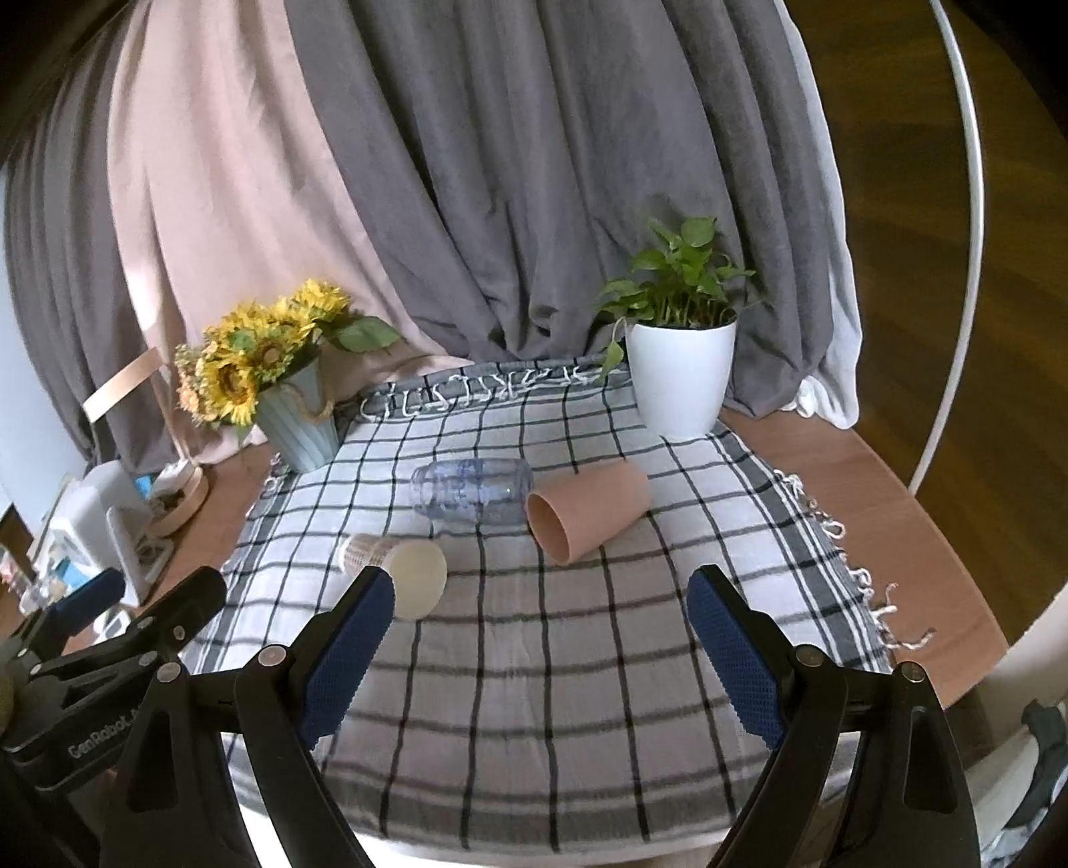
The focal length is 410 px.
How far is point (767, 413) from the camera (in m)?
0.525
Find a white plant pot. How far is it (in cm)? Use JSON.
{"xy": [680, 368], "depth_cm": 44.1}
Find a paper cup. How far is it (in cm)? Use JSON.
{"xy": [417, 567], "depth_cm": 34.0}
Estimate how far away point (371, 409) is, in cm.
66.2
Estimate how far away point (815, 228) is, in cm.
36.0
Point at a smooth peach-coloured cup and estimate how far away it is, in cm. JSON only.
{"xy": [573, 513], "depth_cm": 34.5}
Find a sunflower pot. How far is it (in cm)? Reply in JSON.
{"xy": [294, 411], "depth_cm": 50.8}
